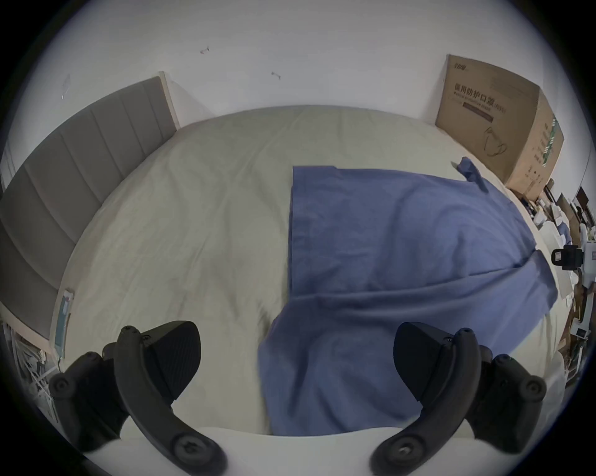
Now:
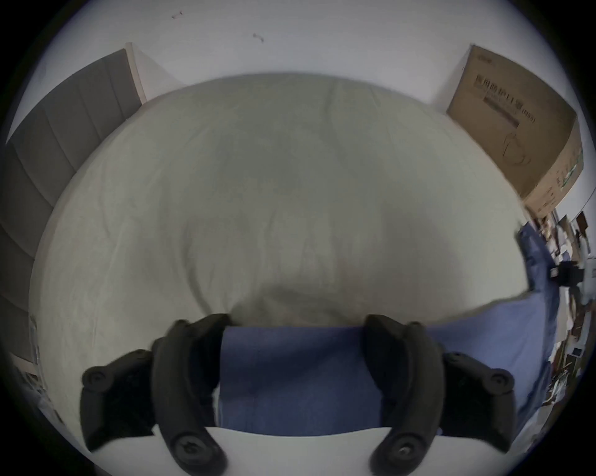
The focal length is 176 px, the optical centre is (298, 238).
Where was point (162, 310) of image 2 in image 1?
[273, 222]
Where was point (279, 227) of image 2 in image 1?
[329, 189]
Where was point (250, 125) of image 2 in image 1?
[296, 147]
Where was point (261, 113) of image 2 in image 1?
[299, 140]
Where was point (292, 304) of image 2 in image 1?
[342, 213]
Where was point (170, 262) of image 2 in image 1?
[274, 203]
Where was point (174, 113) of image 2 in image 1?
[228, 137]
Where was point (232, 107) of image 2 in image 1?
[276, 135]
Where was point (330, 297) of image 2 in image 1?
[358, 211]
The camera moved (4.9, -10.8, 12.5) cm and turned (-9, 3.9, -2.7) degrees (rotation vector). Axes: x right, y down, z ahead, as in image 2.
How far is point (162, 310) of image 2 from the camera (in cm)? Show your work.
Match in image 1: (273, 222)
Lens distortion: too large to triangulate
Estimated depth ~ 9.3 cm
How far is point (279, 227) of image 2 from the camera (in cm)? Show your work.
Match in image 1: (329, 189)
Lens distortion: small
Corrected for the turn = (329, 189) rotated by (9, -3.9, 2.7) degrees = (321, 160)
Parallax in y = 160 - 227 = -67 px
Pixels from centre = 160 - 238 = -78 px
Depth = (focal length * move down - pixels from centre * move ahead) / parallax = (176 * (-10.8) - (-78) * 12.5) / (-67) = (-1900.8 - (-975)) / (-67) = -925.8 / (-67) = 13.8 cm
